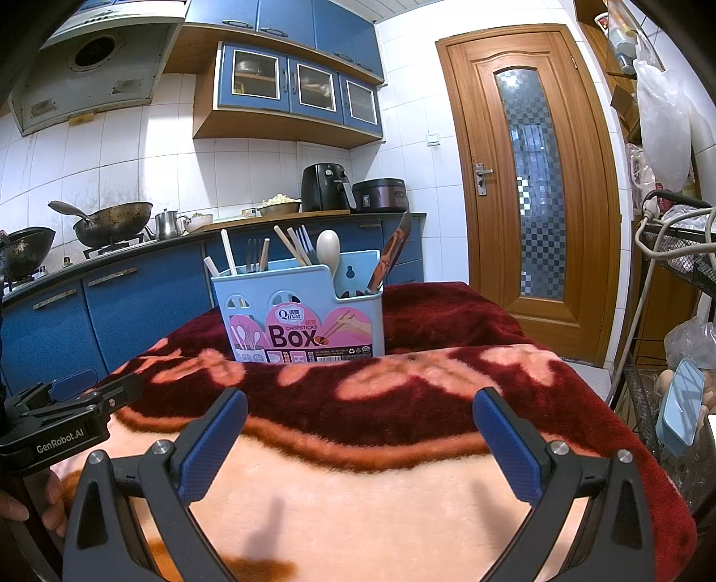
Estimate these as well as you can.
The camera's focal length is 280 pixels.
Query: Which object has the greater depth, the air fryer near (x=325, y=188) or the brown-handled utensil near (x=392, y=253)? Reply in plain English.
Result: Looking at the air fryer near (x=325, y=188) and the brown-handled utensil near (x=392, y=253), the one further back is the air fryer.
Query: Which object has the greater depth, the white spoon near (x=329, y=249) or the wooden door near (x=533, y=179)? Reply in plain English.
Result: Looking at the white spoon near (x=329, y=249) and the wooden door near (x=533, y=179), the one further back is the wooden door.
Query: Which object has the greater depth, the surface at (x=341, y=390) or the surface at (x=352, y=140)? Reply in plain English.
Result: Looking at the surface at (x=341, y=390) and the surface at (x=352, y=140), the one further back is the surface at (x=352, y=140).
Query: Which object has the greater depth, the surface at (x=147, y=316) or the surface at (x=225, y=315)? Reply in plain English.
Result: Looking at the surface at (x=147, y=316) and the surface at (x=225, y=315), the one further back is the surface at (x=147, y=316).
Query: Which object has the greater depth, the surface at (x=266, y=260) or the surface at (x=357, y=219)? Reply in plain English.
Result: Looking at the surface at (x=266, y=260) and the surface at (x=357, y=219), the one further back is the surface at (x=357, y=219).
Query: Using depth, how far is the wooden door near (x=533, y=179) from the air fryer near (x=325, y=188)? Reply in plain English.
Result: Between the wooden door near (x=533, y=179) and the air fryer near (x=325, y=188), the distance is 105.5 cm.
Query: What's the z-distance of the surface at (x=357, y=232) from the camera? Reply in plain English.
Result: The depth of the surface at (x=357, y=232) is 115.4 cm.
